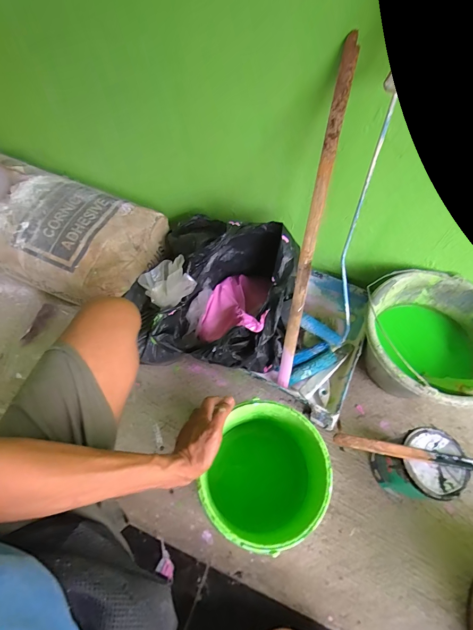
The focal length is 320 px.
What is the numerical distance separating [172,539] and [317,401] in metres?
0.35

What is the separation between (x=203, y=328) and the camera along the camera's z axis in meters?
0.67

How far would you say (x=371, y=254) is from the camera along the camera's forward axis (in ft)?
2.15

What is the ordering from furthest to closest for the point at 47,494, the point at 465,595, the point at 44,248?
the point at 44,248 > the point at 465,595 > the point at 47,494

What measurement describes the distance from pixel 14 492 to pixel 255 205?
60.0 cm

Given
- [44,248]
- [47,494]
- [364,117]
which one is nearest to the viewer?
[47,494]

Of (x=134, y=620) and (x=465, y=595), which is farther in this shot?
(x=465, y=595)

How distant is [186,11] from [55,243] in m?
0.47

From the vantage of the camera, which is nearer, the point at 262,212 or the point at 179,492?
the point at 179,492

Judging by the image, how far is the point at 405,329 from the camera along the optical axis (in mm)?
750

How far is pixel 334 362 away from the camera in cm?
65.2

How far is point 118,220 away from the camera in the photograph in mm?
713

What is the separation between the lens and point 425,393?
520 millimetres

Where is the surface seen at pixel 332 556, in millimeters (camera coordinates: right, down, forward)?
(164, 415, 555)

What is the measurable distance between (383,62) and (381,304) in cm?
39.2

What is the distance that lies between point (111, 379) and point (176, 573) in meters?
0.36

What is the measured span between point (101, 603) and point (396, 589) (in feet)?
1.61

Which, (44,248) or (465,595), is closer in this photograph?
(465,595)

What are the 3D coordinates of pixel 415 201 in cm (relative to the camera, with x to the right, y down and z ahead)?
(30.6, -19.3, 55.2)

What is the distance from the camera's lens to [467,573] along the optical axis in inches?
21.54

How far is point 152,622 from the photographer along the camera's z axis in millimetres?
312

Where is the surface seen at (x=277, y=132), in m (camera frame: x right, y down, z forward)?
(0.068, -0.299, 0.531)

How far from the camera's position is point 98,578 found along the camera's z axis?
1.020 ft
